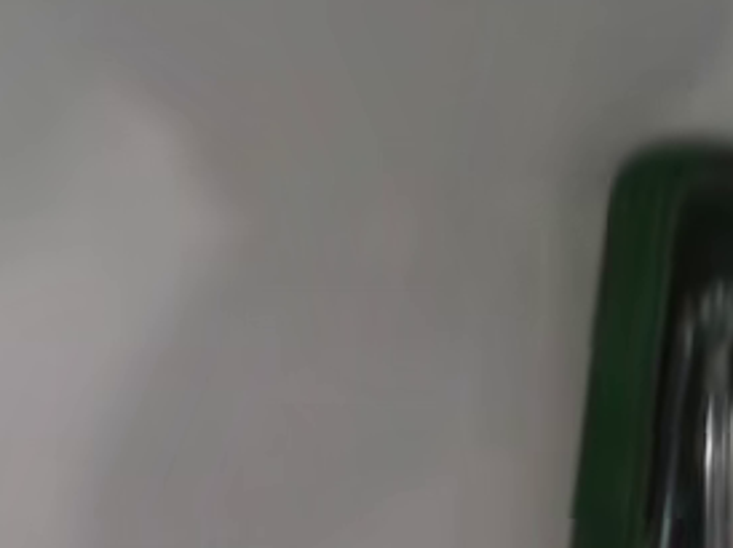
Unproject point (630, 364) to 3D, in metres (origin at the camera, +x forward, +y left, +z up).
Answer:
(0.250, -0.040, -0.014)

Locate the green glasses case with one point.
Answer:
[605, 519]

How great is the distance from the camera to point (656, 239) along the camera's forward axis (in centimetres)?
25.0

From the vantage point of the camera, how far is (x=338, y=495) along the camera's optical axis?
245 mm

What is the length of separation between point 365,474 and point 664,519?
0.045 meters

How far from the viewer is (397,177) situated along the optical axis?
246mm

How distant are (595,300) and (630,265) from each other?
10 mm

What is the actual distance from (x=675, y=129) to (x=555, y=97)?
0.075 feet

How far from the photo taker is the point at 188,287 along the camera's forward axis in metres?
0.233

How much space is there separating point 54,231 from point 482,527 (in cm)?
8.2

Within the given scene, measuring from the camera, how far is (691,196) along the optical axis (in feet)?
0.819

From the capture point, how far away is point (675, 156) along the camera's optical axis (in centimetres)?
25.3

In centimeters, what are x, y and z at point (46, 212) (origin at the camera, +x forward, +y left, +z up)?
(22.4, 4.5, 0.8)

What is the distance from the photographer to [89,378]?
0.748 feet

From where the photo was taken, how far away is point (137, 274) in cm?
23.0
